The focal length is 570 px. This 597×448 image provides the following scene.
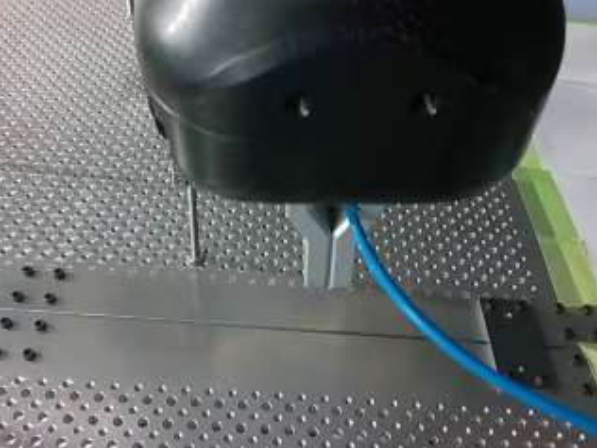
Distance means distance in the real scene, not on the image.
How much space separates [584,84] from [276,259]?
0.607 metres

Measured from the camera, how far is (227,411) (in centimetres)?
48.0

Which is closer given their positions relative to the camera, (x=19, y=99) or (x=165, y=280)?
(x=165, y=280)

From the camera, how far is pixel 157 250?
0.593m

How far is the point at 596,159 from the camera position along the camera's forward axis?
2.544 ft

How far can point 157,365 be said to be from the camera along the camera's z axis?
504 millimetres

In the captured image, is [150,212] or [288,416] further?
[150,212]

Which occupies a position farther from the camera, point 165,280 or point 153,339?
point 165,280

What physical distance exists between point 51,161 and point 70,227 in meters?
0.112

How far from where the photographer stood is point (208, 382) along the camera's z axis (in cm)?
49.7

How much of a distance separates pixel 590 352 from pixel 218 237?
1.275 ft

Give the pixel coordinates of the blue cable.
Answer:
(444, 346)

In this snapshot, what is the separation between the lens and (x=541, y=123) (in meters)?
0.817

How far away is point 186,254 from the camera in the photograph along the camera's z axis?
0.595m

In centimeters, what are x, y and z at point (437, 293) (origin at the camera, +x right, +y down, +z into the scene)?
(14.2, 7.2, 59.0)

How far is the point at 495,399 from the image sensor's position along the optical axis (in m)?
0.512

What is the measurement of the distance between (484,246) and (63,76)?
0.594 metres

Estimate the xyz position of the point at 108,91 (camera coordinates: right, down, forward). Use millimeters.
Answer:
(-255, -178, 773)
